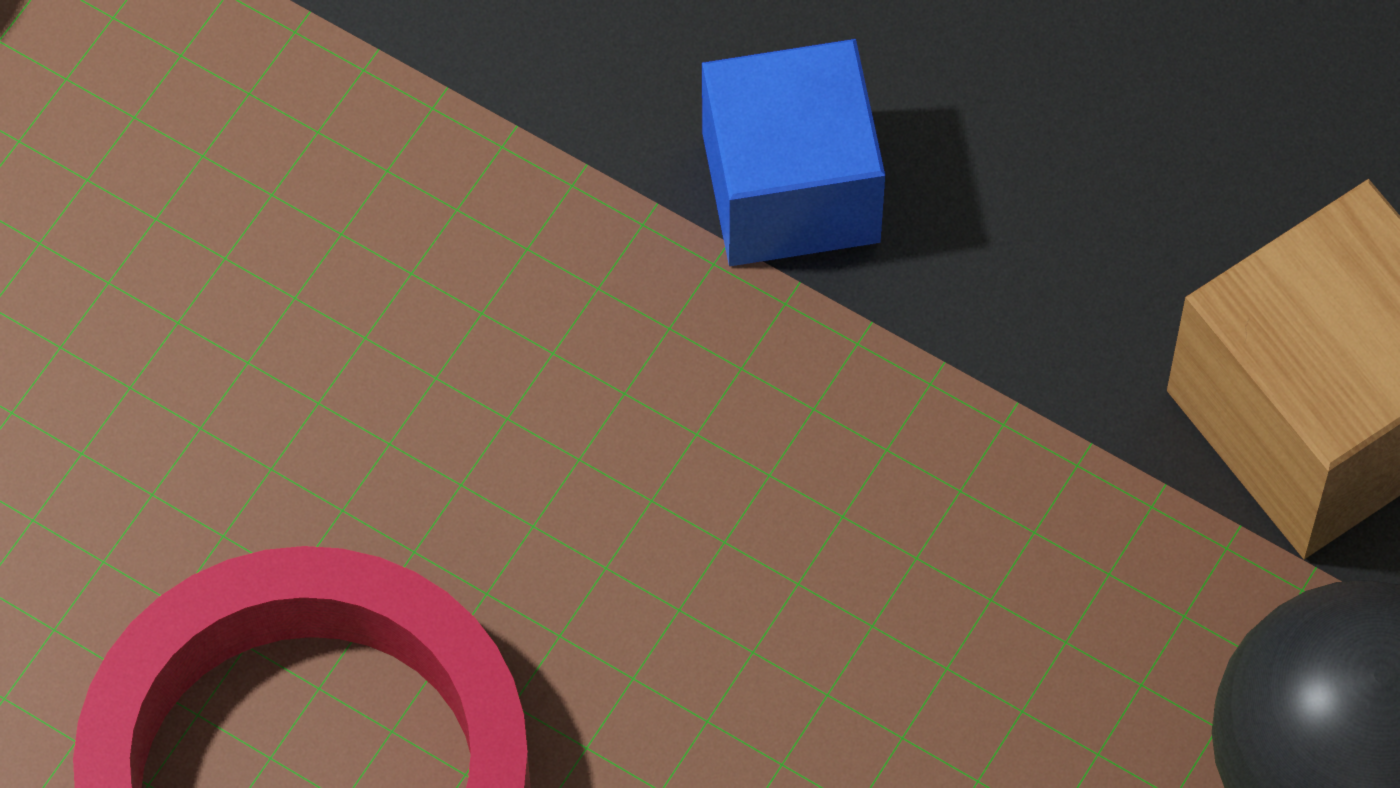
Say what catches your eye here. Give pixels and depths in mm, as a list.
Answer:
- block [792, 152]: 1163 mm

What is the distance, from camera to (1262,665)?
3.573 ft

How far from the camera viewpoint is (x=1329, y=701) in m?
1.076

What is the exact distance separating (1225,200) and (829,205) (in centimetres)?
10.0

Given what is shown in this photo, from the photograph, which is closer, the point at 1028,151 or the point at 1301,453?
the point at 1301,453

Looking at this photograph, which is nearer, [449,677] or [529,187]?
[449,677]

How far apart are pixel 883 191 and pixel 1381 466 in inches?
5.24

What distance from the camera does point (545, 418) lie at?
117.5cm

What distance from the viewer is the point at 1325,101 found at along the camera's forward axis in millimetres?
1211

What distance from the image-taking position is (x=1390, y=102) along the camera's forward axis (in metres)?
1.211

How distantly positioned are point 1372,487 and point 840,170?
0.143m

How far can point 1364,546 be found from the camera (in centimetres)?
116.2

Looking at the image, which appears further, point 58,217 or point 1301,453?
point 58,217

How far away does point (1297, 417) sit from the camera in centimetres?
111.7

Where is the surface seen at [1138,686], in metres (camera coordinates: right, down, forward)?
(0.101, 0.067, 1.146)

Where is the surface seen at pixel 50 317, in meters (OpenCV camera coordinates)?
(-0.154, -0.018, 1.186)

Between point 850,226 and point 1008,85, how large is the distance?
0.200 feet

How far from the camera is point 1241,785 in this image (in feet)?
3.586
